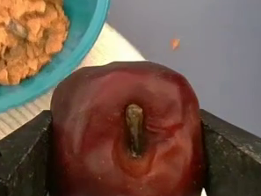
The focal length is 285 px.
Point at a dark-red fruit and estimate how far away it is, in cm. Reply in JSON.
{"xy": [128, 142], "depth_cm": 8.5}
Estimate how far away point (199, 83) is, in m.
0.213
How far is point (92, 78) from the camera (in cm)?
9.2
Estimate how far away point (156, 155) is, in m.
0.083
